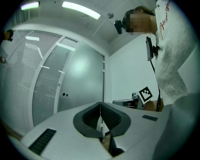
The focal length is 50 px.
> Depth comparison between the spot at (109, 92) and the door at (84, 81): which is farther?
the spot at (109, 92)
> Compute the depth of the spot at (114, 87) in camera coordinates. (Unit: centimetres) Round it. Don't use digits.
one hundred fifteen centimetres
> Work out whether the spot at (77, 51) or the spot at (107, 40) is the more distant one.
the spot at (107, 40)
> Which is the far one, the spot at (62, 55) or the spot at (117, 92)?
the spot at (117, 92)
